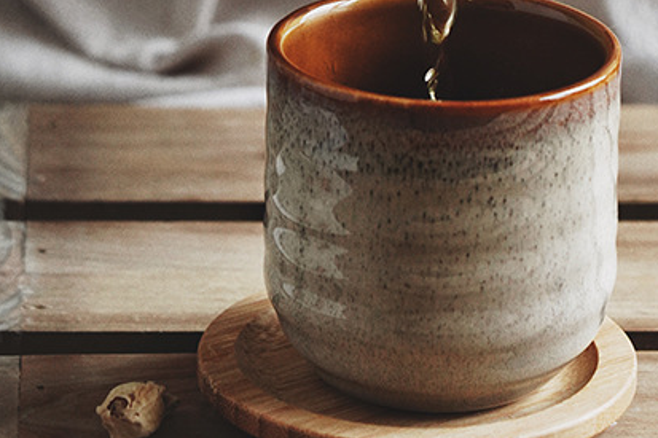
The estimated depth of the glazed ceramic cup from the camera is 21.3 in.
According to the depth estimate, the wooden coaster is 22.0 in from the camera.
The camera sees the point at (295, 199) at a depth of 22.2 in.
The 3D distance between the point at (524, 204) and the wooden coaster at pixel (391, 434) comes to 2.5 in.
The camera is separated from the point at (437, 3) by 23.4 in.
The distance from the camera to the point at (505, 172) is 21.3 in.
